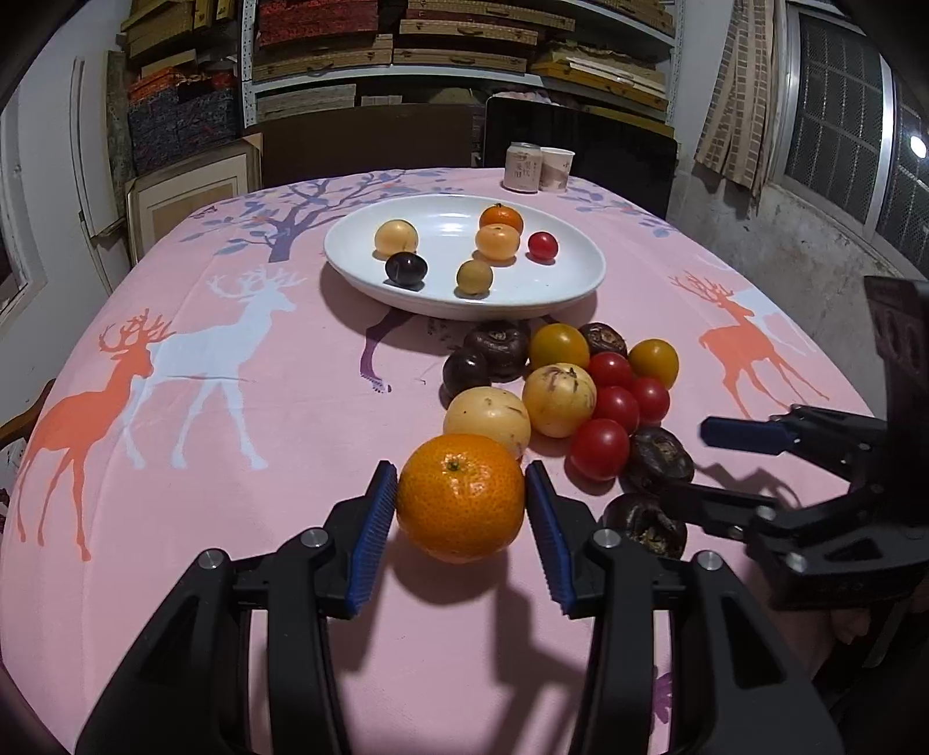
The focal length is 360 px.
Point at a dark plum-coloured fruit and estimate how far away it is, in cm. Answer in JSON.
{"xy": [404, 268], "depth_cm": 26.3}
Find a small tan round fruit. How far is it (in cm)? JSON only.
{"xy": [492, 412], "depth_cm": 16.4}
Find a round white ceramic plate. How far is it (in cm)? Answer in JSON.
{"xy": [527, 289], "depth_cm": 29.2}
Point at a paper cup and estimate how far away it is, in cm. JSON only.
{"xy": [556, 161], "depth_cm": 54.2}
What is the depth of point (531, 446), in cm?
18.7
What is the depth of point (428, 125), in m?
1.12
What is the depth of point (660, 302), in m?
0.32
